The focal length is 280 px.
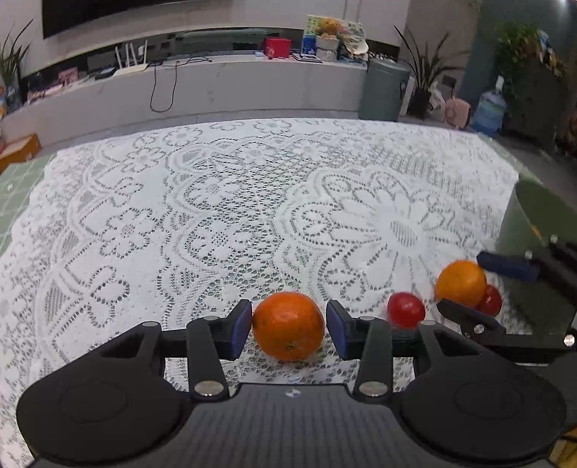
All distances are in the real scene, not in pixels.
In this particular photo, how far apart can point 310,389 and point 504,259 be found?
0.609 feet

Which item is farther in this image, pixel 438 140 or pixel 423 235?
pixel 438 140

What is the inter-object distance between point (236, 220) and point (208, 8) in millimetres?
1657

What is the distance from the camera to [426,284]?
224mm

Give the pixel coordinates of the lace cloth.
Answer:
(253, 201)

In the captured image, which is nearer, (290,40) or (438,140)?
(438,140)

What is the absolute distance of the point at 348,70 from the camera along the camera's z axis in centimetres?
145.1

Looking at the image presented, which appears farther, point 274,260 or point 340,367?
point 274,260

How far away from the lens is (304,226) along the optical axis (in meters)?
0.26

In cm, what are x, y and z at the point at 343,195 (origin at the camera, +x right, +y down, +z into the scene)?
(6.0, -4.3, 30.3)

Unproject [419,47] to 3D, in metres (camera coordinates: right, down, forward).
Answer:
(0.963, -1.394, 1.566)

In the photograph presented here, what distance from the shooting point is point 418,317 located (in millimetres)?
179

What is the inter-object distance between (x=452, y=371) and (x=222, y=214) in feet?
0.78

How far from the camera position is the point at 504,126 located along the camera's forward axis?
76.26 inches

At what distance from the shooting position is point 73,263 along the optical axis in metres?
0.20

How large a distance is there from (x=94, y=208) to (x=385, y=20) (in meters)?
2.08

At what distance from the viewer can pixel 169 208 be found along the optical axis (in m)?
0.26

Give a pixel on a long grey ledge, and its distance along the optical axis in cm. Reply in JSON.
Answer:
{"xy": [216, 85], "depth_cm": 134.5}

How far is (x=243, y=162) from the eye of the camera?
334 mm
